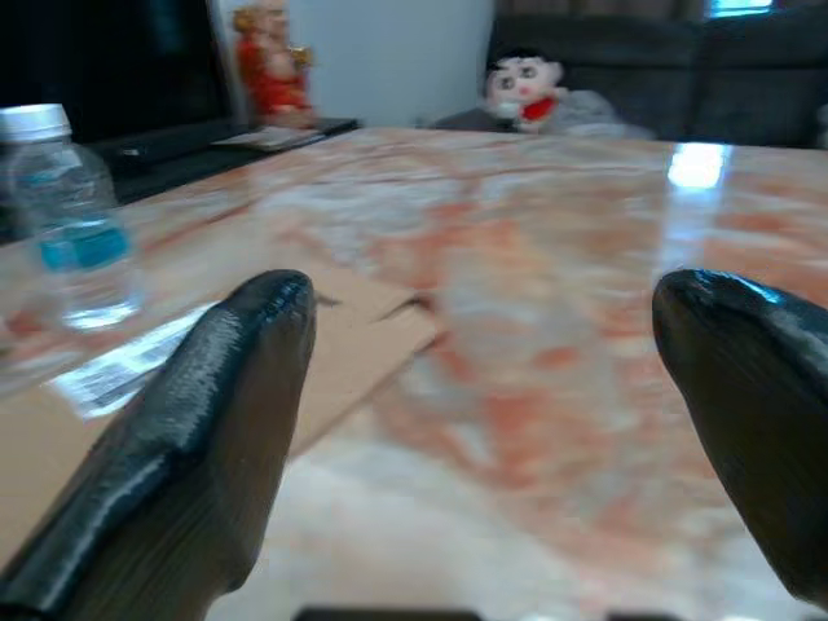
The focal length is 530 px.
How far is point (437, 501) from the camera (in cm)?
21.0
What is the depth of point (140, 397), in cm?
6.1
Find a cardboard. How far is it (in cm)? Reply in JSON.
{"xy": [47, 439], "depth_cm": 23.0}
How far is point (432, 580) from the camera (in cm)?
18.0
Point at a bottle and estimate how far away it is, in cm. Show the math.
Pixel: (58, 184)
Endpoints: (33, 106), (106, 326)
Apparent size = √((106 - 33)² + (326 - 106)²) = 232 px
Actual size ≈ 13.5 cm
Distance = focal length × actual size / apparent size = 530 × 13.5 / 232 = 30.8 cm
